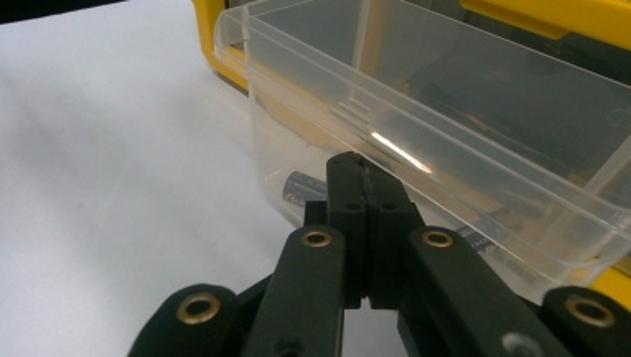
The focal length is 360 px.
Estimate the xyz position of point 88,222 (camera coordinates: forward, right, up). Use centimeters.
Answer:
(17.8, -11.1, -2.2)

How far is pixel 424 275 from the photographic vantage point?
0.06m

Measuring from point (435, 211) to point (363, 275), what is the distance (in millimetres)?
25

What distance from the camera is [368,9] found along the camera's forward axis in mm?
165

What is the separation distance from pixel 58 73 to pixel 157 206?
0.16 meters

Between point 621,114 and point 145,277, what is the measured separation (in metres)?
0.18

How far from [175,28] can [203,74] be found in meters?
0.09

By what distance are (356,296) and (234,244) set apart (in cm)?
10.5

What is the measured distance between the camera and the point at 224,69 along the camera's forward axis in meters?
0.26

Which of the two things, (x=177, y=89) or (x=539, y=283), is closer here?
(x=539, y=283)

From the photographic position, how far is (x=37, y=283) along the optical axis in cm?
15.5

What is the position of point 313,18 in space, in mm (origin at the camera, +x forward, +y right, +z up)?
(149, -1, 67)

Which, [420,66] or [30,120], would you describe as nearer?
[420,66]

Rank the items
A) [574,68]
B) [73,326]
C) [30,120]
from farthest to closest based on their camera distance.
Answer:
[30,120] → [73,326] → [574,68]

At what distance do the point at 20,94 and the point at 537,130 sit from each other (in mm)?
304

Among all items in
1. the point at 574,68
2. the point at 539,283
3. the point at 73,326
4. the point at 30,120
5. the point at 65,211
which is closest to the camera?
the point at 539,283

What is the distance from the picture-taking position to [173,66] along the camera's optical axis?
284mm

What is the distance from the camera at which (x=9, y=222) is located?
0.17 m

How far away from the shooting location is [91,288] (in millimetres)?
155

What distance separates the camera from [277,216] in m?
0.19

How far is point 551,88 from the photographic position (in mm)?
116

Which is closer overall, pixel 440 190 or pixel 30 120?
pixel 440 190

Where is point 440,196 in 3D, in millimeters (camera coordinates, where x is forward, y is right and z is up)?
(85, 30, -4)
